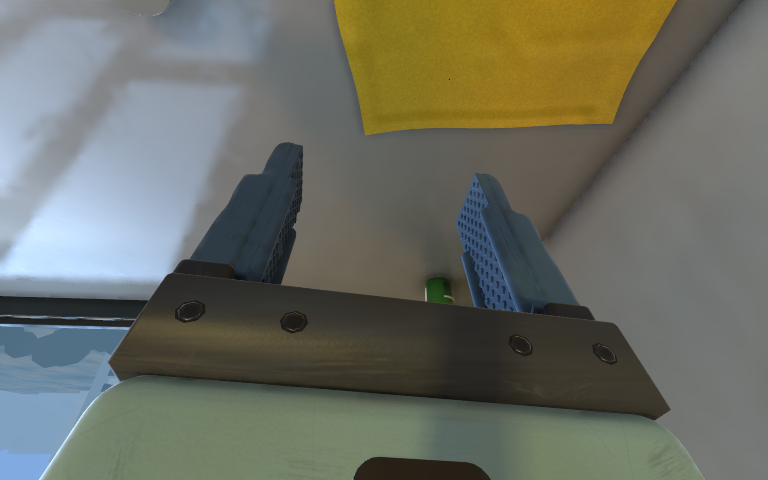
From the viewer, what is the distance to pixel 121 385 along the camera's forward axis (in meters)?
0.049

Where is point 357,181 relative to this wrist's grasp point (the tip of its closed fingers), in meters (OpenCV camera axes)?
(-0.034, -0.049, 0.268)

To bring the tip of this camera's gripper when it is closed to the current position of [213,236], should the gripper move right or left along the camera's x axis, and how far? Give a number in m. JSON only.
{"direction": "left", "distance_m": 0.045}

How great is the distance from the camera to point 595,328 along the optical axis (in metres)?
0.073

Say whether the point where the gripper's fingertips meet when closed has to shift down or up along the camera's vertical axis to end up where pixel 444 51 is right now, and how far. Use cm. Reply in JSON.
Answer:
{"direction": "up", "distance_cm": 13.2}

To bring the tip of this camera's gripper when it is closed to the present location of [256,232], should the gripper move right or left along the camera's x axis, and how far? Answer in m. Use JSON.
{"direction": "left", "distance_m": 0.036}

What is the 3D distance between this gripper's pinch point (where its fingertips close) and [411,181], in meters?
0.273

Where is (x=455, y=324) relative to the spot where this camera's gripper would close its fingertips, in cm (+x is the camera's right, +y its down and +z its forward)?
(1.3, 4.0, -8.5)

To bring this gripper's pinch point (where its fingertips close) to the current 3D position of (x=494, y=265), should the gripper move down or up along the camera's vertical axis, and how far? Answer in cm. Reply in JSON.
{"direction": "down", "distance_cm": 3.2}

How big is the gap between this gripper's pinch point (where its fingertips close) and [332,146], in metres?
0.242

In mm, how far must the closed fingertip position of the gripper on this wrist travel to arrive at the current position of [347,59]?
194

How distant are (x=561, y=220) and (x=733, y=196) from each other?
23.0 centimetres

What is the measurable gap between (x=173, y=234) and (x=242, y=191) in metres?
0.507

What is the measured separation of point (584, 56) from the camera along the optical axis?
11.12 inches

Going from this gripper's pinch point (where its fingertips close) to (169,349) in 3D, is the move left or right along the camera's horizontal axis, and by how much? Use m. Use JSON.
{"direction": "left", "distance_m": 0.034}

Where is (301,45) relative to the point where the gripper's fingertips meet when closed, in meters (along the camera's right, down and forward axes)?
(-0.069, -0.138, 0.130)

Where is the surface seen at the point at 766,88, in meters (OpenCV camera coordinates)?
(0.264, -0.104, 0.234)

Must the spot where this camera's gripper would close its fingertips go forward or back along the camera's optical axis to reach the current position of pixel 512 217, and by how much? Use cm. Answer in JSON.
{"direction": "back", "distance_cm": 3.1}

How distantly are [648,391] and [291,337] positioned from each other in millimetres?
66

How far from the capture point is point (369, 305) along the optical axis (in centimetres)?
6.7
